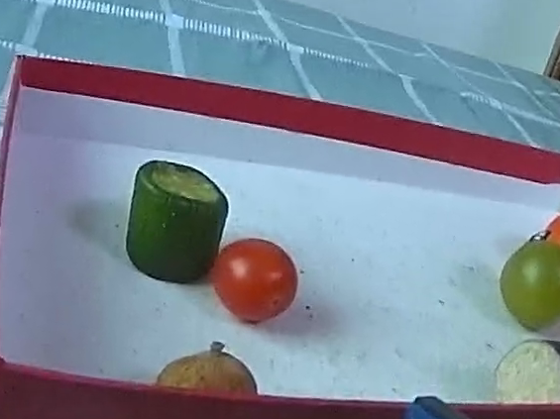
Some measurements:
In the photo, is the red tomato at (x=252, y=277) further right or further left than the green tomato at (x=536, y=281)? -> left
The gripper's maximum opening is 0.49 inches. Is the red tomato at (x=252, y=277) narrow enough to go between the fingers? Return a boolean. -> false
